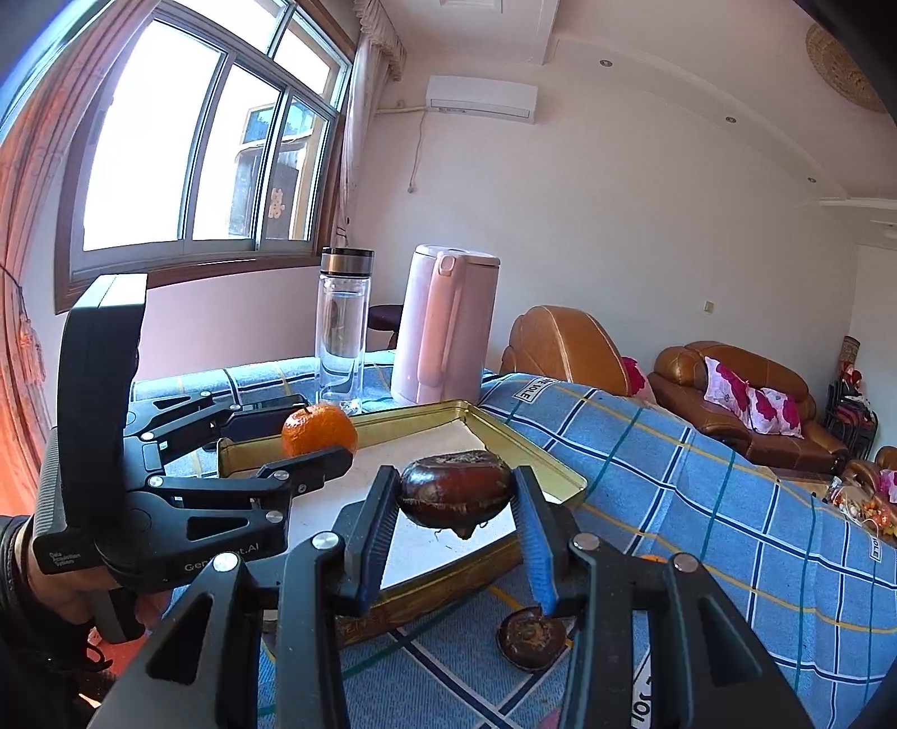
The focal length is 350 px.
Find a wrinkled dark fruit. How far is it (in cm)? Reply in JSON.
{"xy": [456, 492], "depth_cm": 10.1}
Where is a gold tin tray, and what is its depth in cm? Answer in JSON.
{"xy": [406, 601], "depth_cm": 17.4}
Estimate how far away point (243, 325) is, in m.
1.402
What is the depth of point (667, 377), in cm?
220.3
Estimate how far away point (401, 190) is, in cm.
224.2
